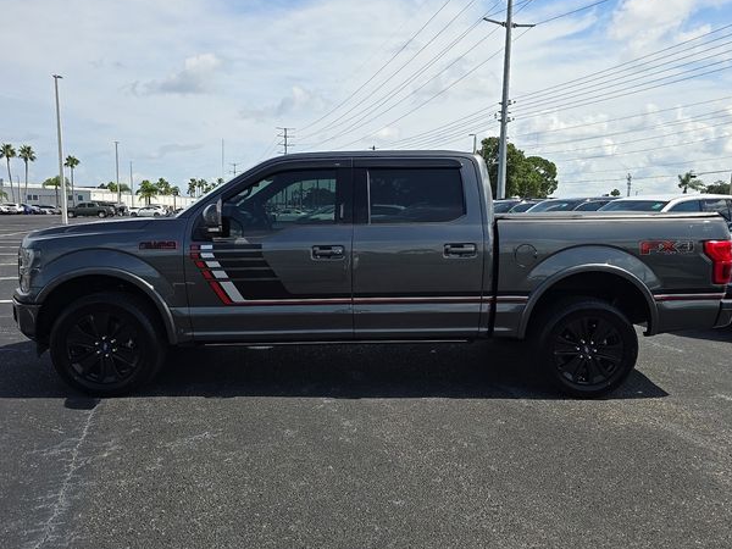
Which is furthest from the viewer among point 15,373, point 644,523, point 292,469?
point 15,373

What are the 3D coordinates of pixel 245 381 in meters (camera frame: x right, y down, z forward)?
(-1.05, 0.93, 5.22)

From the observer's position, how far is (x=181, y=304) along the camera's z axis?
4.75 m

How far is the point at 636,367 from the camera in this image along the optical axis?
5.69 meters

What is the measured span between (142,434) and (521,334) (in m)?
2.98

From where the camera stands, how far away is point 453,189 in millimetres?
4799

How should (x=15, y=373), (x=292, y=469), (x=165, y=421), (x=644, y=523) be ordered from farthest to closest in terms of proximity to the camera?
(x=15, y=373), (x=165, y=421), (x=292, y=469), (x=644, y=523)

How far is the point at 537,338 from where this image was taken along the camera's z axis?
15.9 ft

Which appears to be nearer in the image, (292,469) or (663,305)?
(292,469)

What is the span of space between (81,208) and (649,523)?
67.3 metres

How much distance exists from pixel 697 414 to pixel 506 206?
20133 millimetres

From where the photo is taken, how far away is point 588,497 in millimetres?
3252

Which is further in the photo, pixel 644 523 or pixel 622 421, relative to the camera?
pixel 622 421

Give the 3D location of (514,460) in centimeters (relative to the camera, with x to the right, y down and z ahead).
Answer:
(92, 115, 368)

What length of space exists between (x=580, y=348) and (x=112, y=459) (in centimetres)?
356

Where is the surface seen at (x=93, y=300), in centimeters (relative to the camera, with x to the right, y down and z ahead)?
(-216, 21, 473)

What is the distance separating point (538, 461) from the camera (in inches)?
144

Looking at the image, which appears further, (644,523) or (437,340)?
(437,340)

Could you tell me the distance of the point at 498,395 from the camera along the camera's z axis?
4.87m

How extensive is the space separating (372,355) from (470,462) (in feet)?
8.20

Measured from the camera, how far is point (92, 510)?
3.12 meters

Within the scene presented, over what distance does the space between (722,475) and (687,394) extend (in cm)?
154

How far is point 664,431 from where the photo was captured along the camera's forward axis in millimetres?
4151
